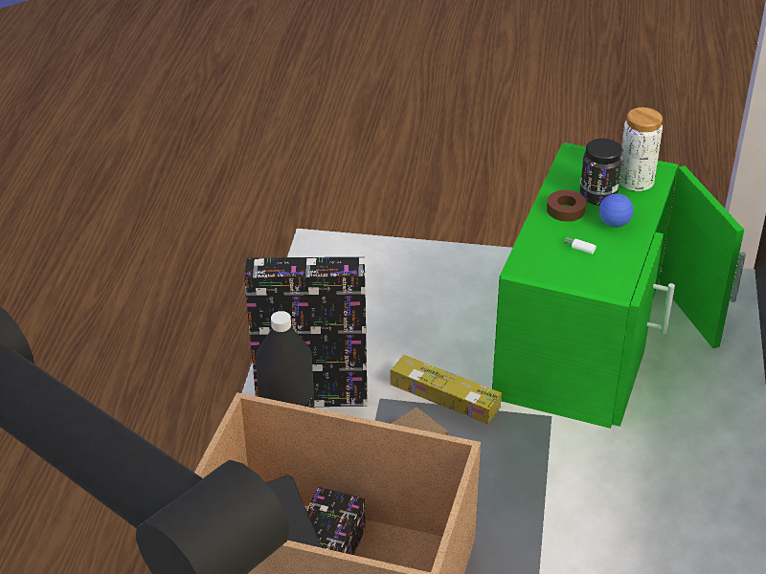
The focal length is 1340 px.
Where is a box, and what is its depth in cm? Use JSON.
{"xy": [445, 388], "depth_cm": 230.3}
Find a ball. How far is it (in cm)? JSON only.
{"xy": [616, 210], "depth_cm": 222.7}
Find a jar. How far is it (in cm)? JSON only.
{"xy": [641, 148], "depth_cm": 228.1}
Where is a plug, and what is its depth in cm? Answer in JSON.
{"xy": [580, 245], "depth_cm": 221.0}
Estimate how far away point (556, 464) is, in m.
2.218
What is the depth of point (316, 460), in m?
2.070
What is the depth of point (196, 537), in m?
1.257
